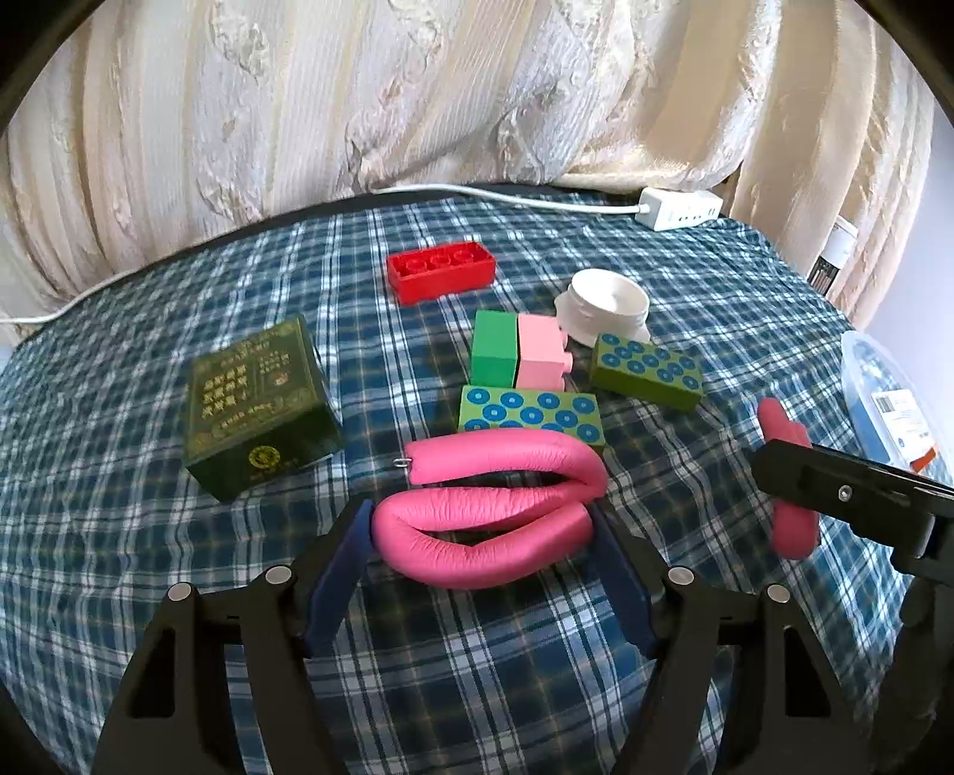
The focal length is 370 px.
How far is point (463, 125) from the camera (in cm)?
28.8
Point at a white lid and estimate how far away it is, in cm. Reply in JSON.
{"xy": [603, 304], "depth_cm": 19.9}
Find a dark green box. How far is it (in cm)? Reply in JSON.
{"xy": [260, 406], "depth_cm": 12.2}
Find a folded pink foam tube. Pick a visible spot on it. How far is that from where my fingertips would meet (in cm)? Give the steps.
Where the fingertips would meet: at (478, 500), depth ≈ 13.1 cm
Folded pink foam tube: at (495, 513), depth ≈ 11.5 cm
Forward = object depth - fingertip depth = 11.5 - 13.1 = -1.6 cm
Right of the fingertips ≈ 0.6 cm
Down from the fingertips ≈ 0.0 cm
Distance = sqrt(forward^2 + right^2 + down^2) = sqrt((-1.6)^2 + 0.6^2 + 0.0^2) = 1.7 cm
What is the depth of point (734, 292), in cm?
26.9
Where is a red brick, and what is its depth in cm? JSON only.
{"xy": [442, 278], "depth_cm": 21.3}
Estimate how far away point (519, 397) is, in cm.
15.6
